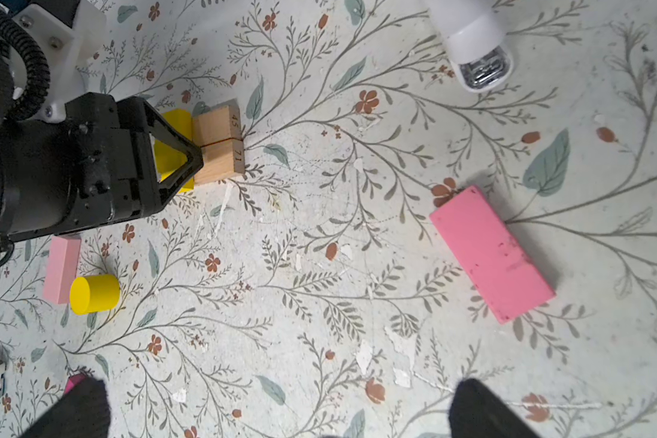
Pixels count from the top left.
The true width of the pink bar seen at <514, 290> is 2.7 cm.
